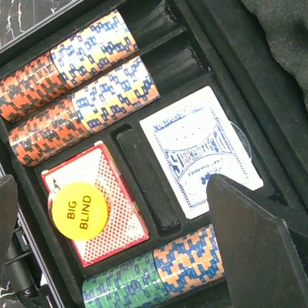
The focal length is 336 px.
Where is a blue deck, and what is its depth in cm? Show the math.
Pixel: (198, 150)
Endpoints: (163, 171), (237, 134)
Size in the image = √((237 - 163)² + (171 - 134)²) = 83 px
Physical size ≈ 6.6 cm
Depth = focal length × physical size / size in the image = 336 × 6.6 / 83 = 26.7 cm
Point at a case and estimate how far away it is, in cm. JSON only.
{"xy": [179, 53], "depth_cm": 28.5}
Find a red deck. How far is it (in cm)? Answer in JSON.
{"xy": [113, 231], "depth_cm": 28.5}
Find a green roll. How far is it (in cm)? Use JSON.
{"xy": [152, 277], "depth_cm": 25.9}
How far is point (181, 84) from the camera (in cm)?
28.3
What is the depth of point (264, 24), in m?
0.23
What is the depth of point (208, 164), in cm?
26.8
